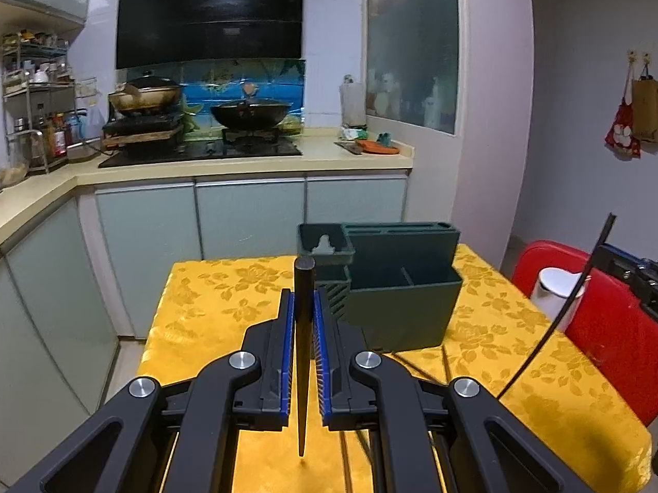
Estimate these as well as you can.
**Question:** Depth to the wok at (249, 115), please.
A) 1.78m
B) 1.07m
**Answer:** B

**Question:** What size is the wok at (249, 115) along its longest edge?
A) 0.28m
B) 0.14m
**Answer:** A

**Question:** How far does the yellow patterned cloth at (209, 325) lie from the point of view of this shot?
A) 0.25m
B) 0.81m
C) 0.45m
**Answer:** C

